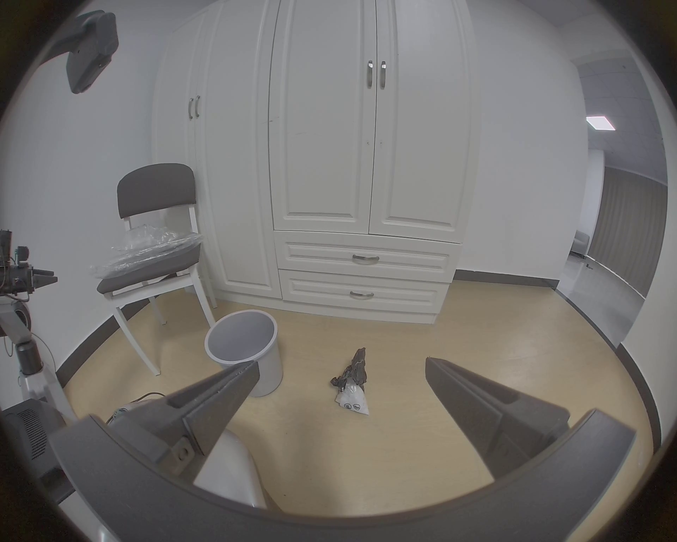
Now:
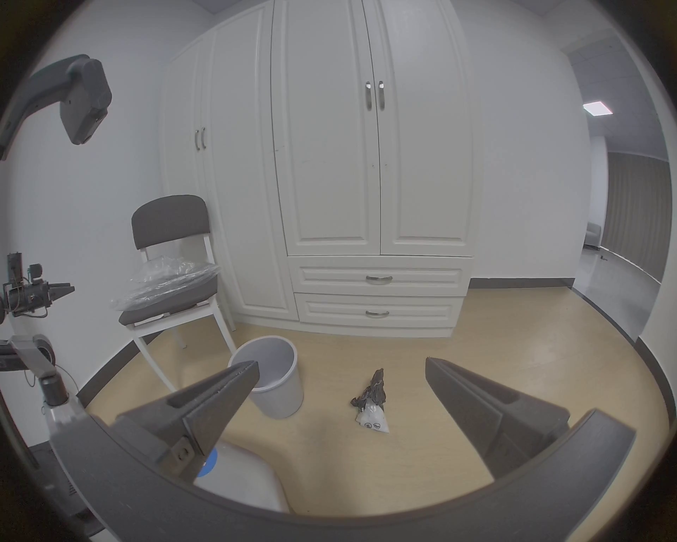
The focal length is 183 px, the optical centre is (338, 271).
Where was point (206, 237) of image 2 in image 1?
[192, 208]
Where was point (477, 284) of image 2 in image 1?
[462, 275]
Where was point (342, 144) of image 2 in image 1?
[338, 119]
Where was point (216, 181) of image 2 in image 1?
[206, 150]
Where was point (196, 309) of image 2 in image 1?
[175, 279]
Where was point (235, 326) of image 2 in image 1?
[217, 303]
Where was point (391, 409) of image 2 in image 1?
[371, 390]
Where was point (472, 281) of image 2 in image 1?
[457, 272]
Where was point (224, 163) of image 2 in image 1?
[215, 132]
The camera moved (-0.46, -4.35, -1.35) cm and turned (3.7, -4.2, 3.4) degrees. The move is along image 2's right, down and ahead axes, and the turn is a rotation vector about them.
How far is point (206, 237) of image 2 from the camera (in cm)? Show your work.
Same point in image 1: (192, 208)
Lens distortion: too large to triangulate
Estimated depth ≈ 77.7 cm
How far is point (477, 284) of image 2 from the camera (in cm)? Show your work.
Same point in image 1: (462, 275)
Lens distortion: too large to triangulate
Estimated depth ≈ 122.9 cm
